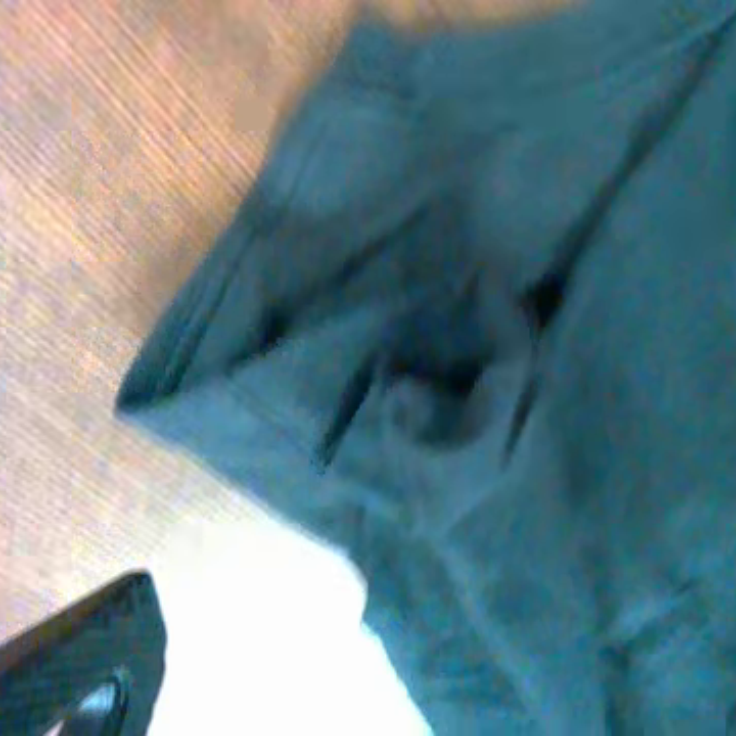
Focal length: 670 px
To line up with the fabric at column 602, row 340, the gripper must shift right.
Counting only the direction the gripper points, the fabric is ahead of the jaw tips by 12.5 cm.
